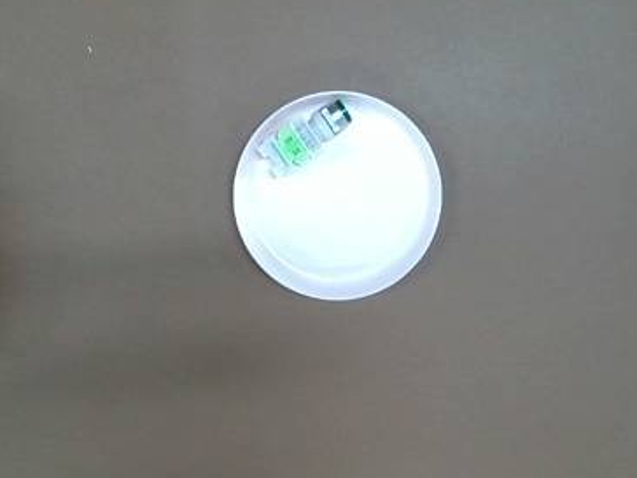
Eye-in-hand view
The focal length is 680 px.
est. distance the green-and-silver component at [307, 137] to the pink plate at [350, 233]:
98 mm
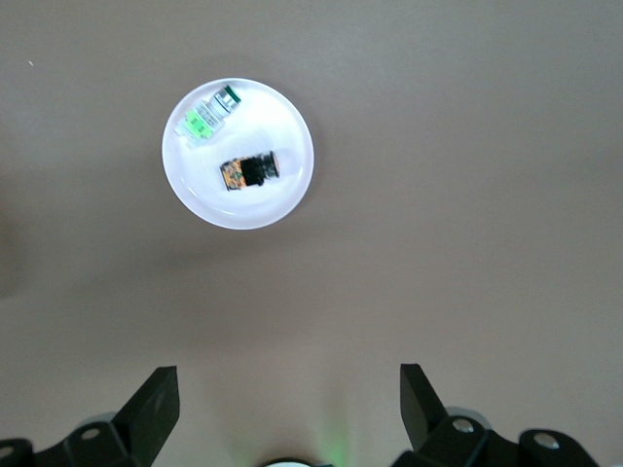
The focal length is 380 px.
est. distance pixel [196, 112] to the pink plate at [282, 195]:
145 mm
